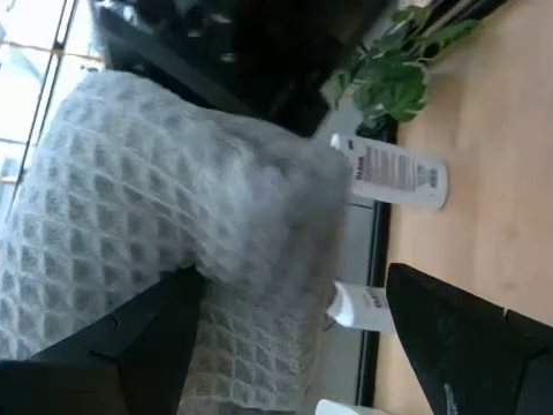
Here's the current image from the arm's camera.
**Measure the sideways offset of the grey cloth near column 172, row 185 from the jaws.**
Seen from the wrist camera, the grey cloth near column 172, row 185 is offset from the fingertips by 30 mm to the left.

